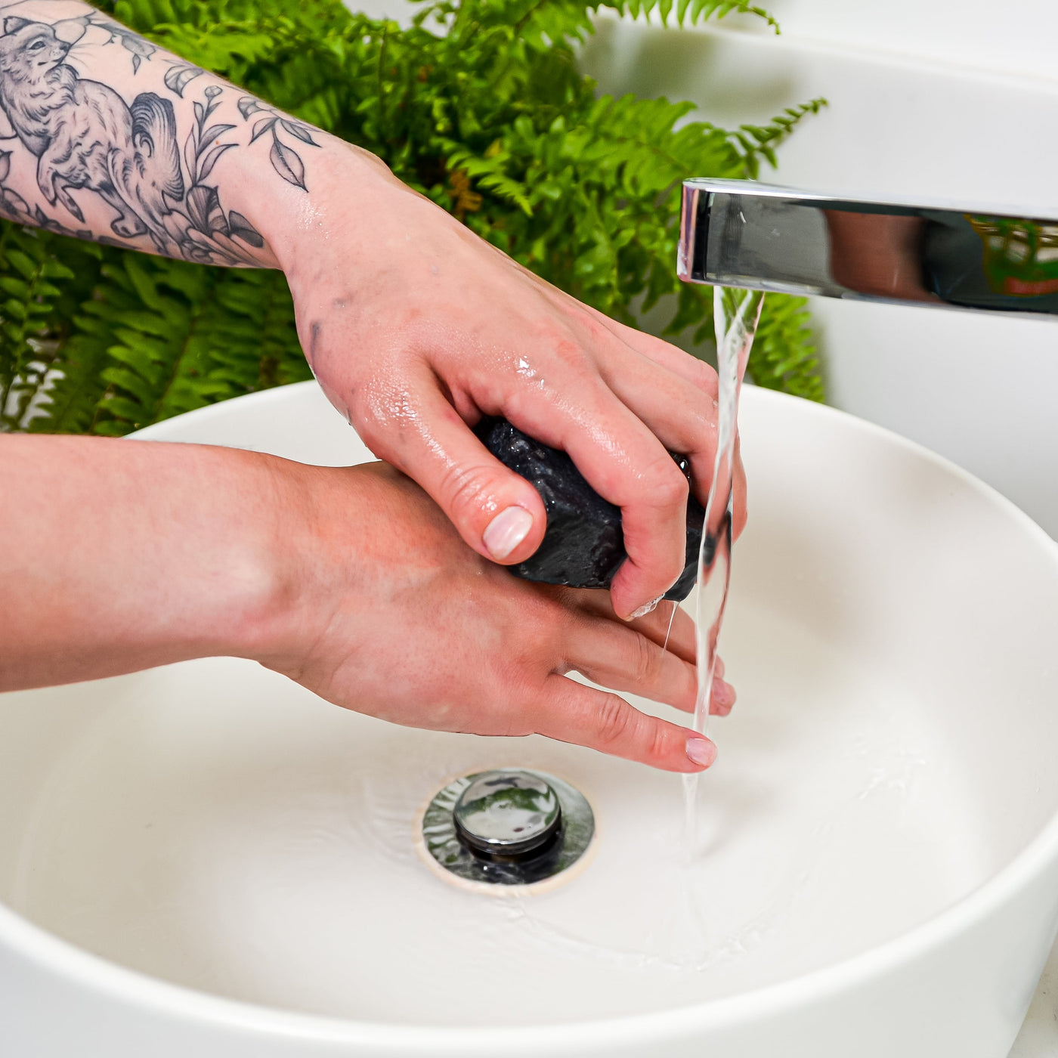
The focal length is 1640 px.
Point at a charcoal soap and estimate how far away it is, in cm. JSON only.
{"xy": [578, 515], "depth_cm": 50.9}
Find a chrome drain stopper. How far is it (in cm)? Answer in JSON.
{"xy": [507, 827], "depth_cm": 56.5}
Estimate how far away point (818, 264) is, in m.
0.421
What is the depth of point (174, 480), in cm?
47.5
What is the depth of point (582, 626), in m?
0.556
